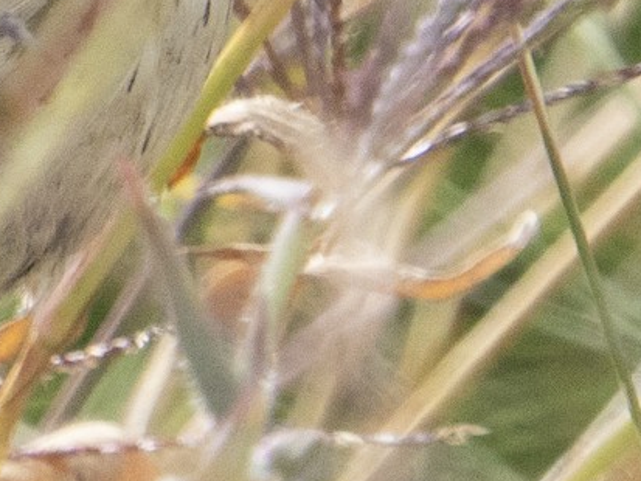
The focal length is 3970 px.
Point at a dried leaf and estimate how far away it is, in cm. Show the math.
Location: (97, 461)
Opposite edges: (11, 456), (187, 463)
Apparent size = √((187 - 11)² + (463 - 456)²) = 176 px
True size ≈ 1.6 cm
Distance from the camera = focal length × true size / apparent size = 3970 × 1.6 / 176 = 36.1 cm
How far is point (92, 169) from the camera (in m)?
0.374
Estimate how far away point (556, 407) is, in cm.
45.0
